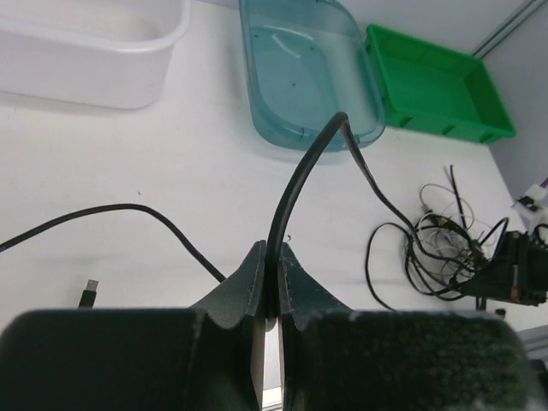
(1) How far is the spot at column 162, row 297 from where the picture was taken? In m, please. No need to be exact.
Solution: Looks like 0.42 m.
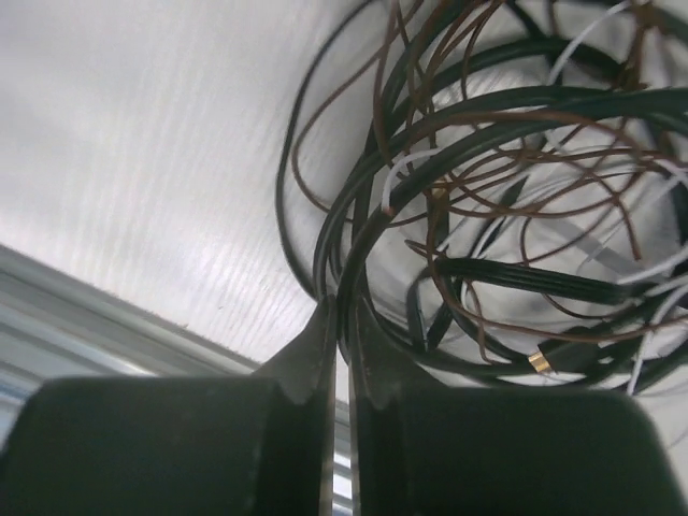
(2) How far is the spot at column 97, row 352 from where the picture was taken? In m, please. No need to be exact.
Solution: Looks like 0.22 m.
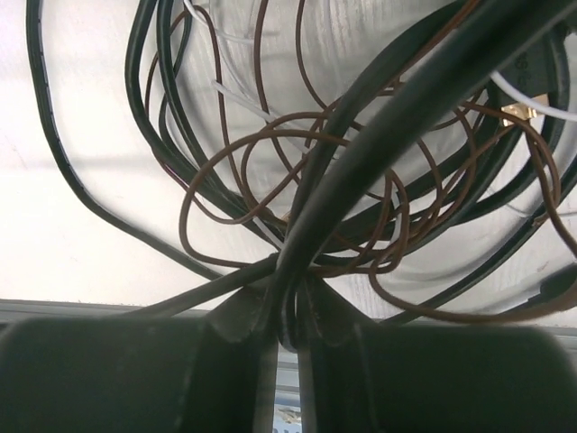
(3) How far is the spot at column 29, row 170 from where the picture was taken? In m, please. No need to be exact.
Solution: Looks like 0.23 m.
